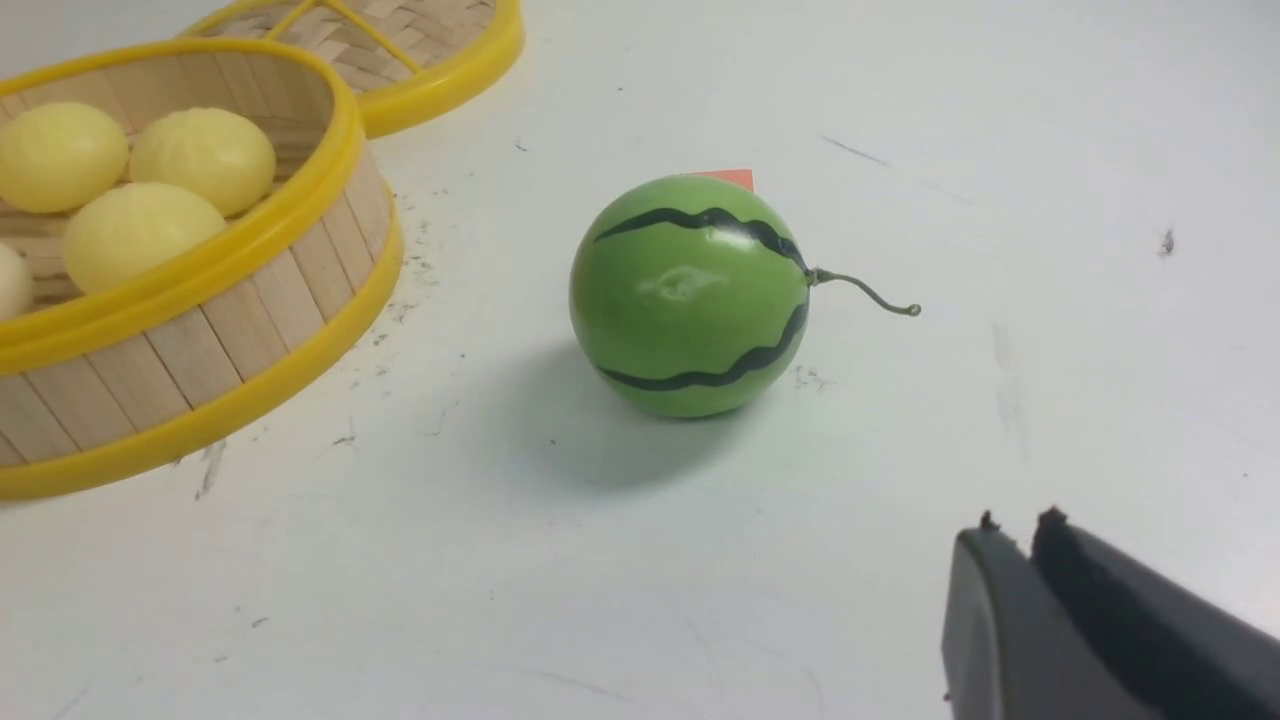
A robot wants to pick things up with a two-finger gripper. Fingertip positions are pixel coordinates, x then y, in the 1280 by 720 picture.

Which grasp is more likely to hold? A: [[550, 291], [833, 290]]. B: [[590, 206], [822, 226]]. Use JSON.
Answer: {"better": "A", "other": "misses"}

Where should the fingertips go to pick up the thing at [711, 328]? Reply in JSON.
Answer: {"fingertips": [[565, 268], [821, 335]]}

